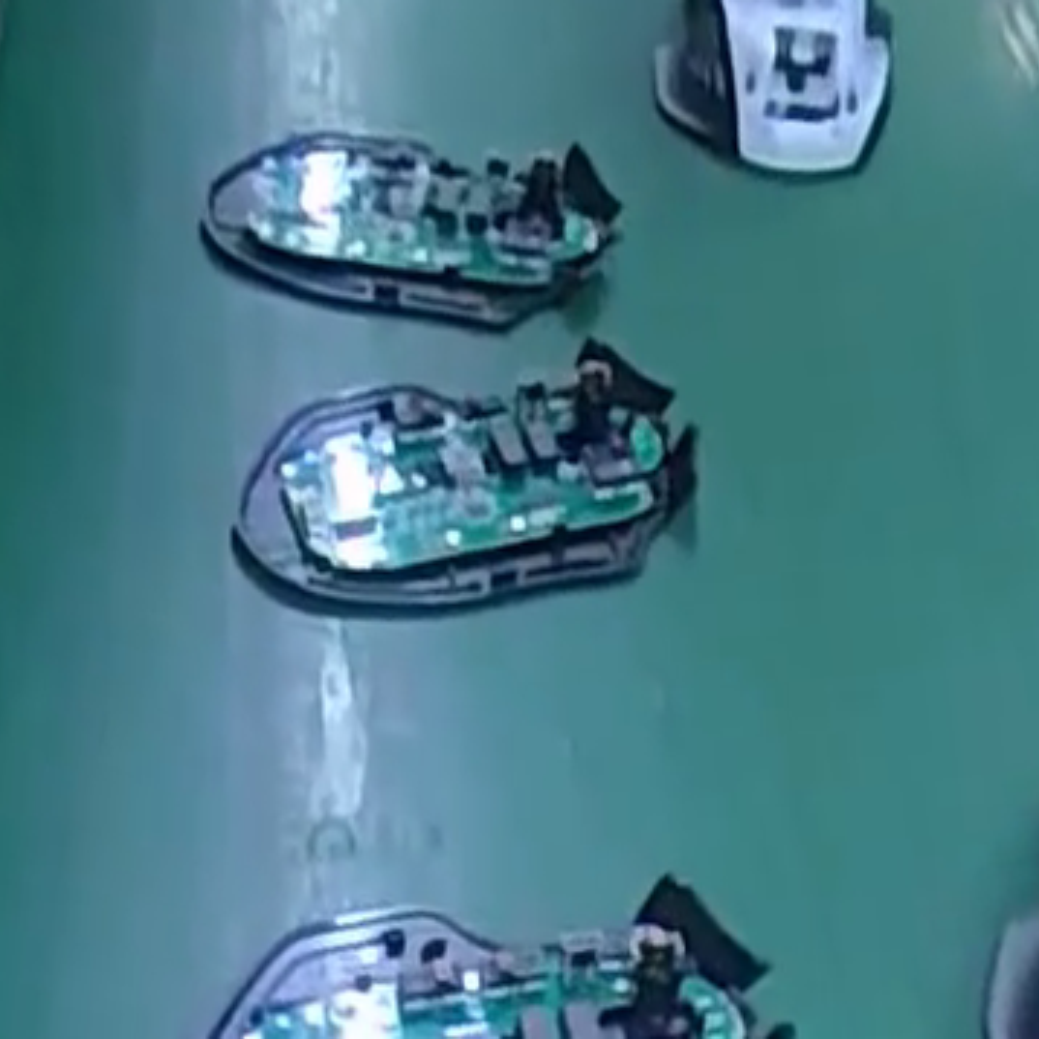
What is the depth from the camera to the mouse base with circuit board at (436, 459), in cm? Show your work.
Edge pixels: (231, 540), (698, 438)
Actual size across the line of sight ≈ 12.0 cm
Size in the image = sqrt((698 - 231)^2 + (540 - 438)^2) = 478 px
Focal length ≈ 1920 px
Depth = focal length * actual size / size in the image = 1920 * 12.0 / 478 = 48.2 cm
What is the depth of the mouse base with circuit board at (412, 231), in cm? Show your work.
Edge pixels: (199, 220), (614, 241)
Actual size across the line of sight ≈ 12.1 cm
Size in the image = sqrt((614 - 199)^2 + (241 - 220)^2) = 416 px
Depth = focal length * actual size / size in the image = 1920 * 12.1 / 416 = 55.8 cm
